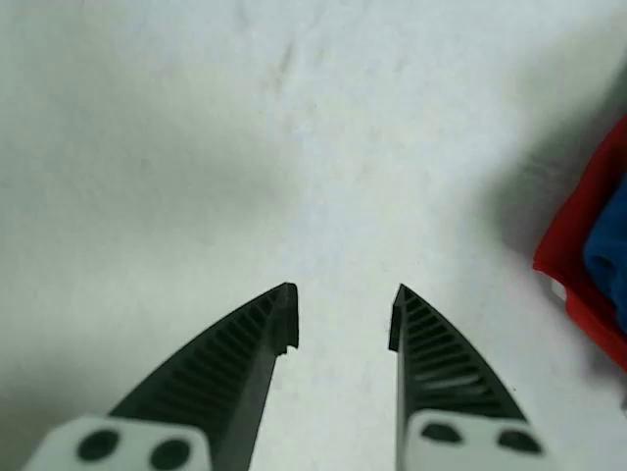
In camera coordinates, point column 60, row 206 has a depth of 172 millimeters.
From where the picture was taken, point column 586, row 90 is about 197 millimeters away.
Looking through the camera, point column 532, row 246 is about 195 millimeters away.
